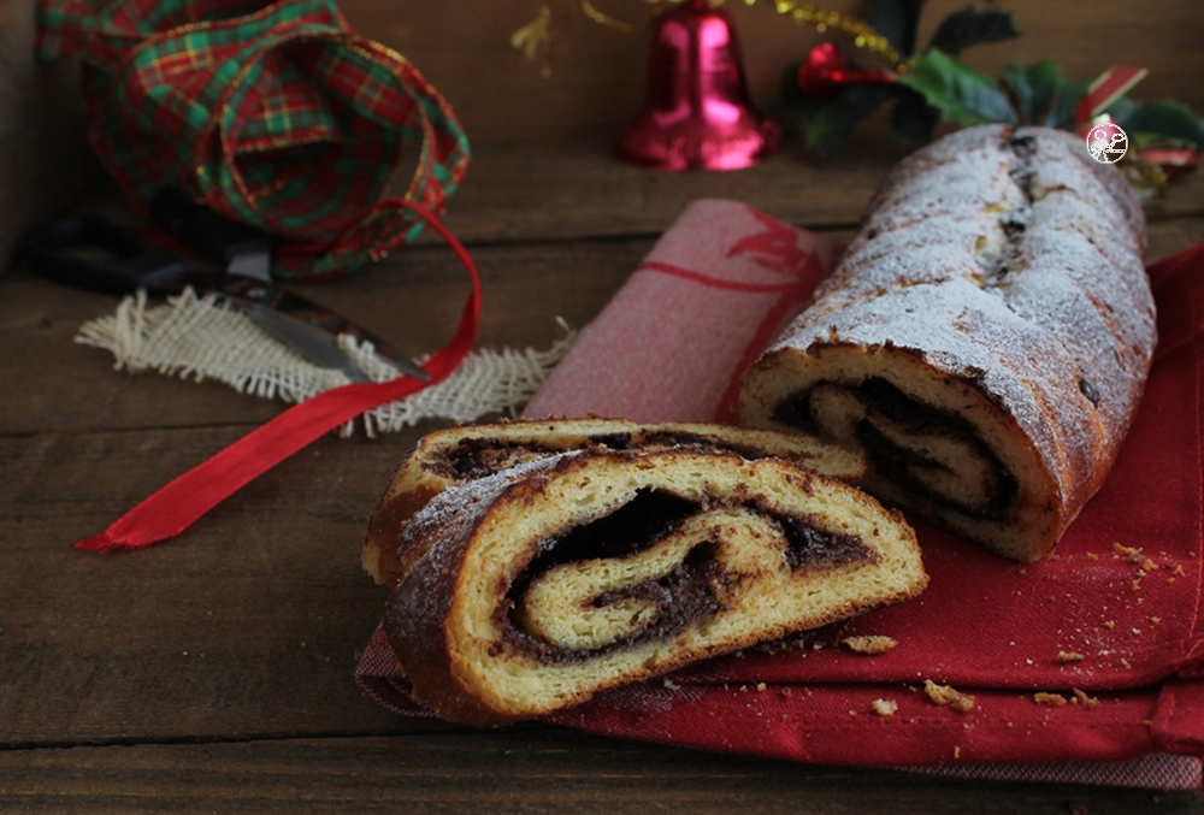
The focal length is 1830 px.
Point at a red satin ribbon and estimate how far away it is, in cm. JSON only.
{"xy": [282, 435], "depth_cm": 56.4}
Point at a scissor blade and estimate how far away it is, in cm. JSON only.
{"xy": [314, 317], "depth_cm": 62.7}
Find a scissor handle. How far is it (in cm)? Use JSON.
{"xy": [100, 257], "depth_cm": 69.6}
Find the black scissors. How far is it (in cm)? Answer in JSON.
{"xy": [166, 273], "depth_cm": 65.9}
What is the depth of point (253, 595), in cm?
51.0
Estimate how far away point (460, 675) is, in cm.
43.4
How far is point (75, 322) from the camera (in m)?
0.654
